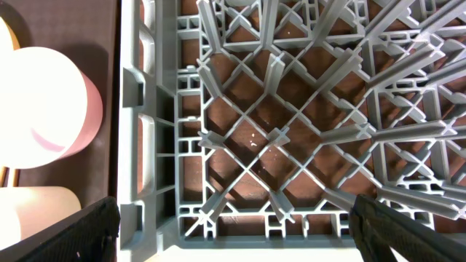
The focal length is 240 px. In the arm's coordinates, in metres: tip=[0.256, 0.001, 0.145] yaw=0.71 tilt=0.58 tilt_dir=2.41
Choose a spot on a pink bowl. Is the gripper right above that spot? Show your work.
Pink bowl: at (51, 101)
Going straight down, the gripper lands at: (243, 184)
Gap right in the image ≈ -0.224 m
Gap up in the image ≈ 0.092 m
Image right, in the arm's axes = (cos(yaw), sin(yaw)) = (cos(0.71), sin(0.71)) = (0.758, 0.652)
Image up, in the arm's axes = (-sin(yaw), cos(yaw)) = (-0.652, 0.758)
Move = gap right * image right + gap up * image up = -0.224 * (0.758, 0.652) + 0.092 * (-0.652, 0.758) = (-0.230, -0.076) m
New position = tip + move = (0.256, 0.001) + (-0.230, -0.076) = (0.026, -0.075) m
Distance to move = sqrt((-0.230)^2 + (-0.076)^2) = 0.242 m
Lined up (within 0.02 m)? 0.242 >= 0.02, so no
